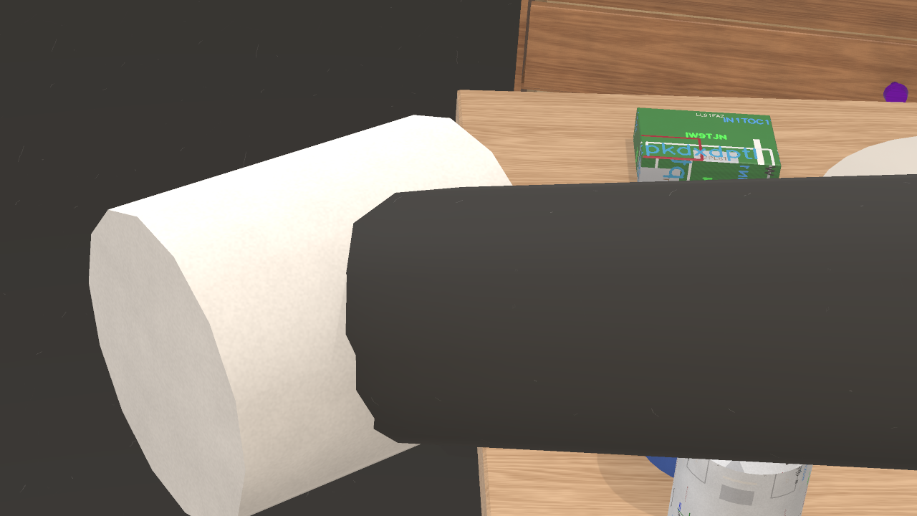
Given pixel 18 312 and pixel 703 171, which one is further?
pixel 18 312

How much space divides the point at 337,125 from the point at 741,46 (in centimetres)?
104.7

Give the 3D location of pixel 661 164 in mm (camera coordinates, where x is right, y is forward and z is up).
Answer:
(138, 1205, 64)

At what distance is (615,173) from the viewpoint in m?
1.232

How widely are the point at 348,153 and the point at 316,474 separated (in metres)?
0.068

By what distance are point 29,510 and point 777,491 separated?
150.1 cm

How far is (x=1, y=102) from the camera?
2.937 m

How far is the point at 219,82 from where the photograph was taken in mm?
3026

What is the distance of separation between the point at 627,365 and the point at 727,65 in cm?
176.3

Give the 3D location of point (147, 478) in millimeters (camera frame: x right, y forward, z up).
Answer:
(-392, 2227, -277)

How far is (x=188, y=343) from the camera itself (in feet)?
1.146

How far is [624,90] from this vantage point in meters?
2.082

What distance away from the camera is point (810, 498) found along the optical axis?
0.974m

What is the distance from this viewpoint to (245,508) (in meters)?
0.355

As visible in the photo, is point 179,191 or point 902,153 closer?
point 179,191

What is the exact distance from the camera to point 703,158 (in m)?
1.204

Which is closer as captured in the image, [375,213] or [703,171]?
[375,213]

